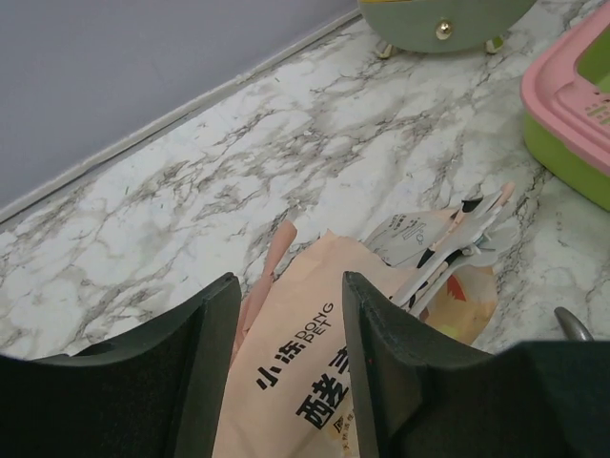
In this image, the depth of pixel (x=222, y=72) is roughly 58.3 centimetres.
Comparing how far pixel (x=257, y=347) and pixel (x=513, y=367) are from the camera, the nearer is pixel (x=513, y=367).
The 3D distance between pixel (x=222, y=72) and pixel (x=355, y=47) comes to 21.2 centimetres.
From where the picture was taken, pixel (x=344, y=224) is about 43.4 centimetres away.
In camera coordinates, pixel (x=533, y=326) has a depth of 35.2 centimetres.
Measured from the camera, pixel (x=355, y=47) is 57.9 centimetres away.
Seen from the camera, pixel (x=437, y=125) lies at a depth of 48.2 centimetres.
As the crow flies, pixel (x=513, y=367) to pixel (x=344, y=224) is 40.0 centimetres.
